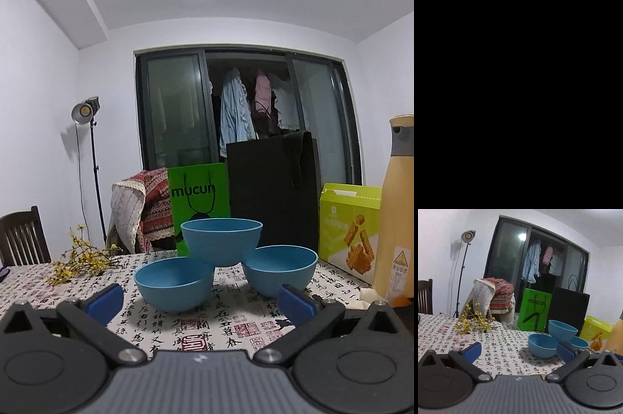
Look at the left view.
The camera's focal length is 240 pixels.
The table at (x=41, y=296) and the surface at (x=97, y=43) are eight feet apart.
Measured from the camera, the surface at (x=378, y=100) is seven feet away.
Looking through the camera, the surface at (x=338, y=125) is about eight feet away.
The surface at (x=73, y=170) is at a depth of six feet.
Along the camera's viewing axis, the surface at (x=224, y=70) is nine feet out.
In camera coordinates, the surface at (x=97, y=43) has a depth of six feet.
